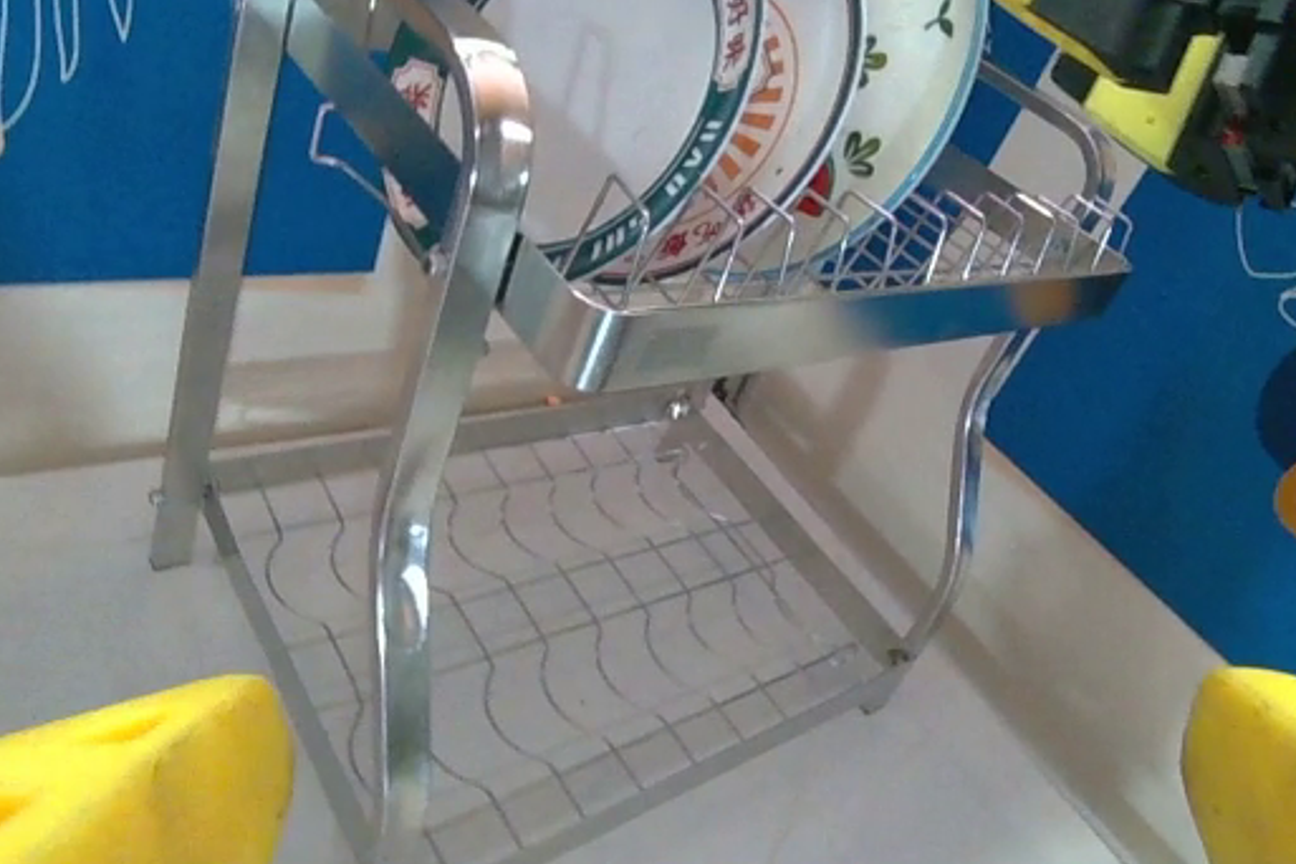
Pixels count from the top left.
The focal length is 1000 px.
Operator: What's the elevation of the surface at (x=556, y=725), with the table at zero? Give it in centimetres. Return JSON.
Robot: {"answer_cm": 2.7}
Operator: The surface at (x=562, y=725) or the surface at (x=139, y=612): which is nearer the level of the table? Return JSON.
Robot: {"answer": "surface at (x=139, y=612)"}
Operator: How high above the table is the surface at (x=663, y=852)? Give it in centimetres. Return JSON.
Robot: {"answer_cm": 0.0}
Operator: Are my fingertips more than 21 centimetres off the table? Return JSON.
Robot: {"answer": true}
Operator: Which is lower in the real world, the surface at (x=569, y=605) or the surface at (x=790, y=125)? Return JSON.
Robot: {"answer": "surface at (x=569, y=605)"}
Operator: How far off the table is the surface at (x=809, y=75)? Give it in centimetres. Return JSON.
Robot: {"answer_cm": 41.4}
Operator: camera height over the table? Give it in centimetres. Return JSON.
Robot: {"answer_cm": 50.6}
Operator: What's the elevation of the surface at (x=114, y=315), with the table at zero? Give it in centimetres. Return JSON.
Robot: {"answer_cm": 10.1}
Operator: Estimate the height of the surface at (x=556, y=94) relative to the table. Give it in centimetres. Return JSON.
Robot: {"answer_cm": 37.0}
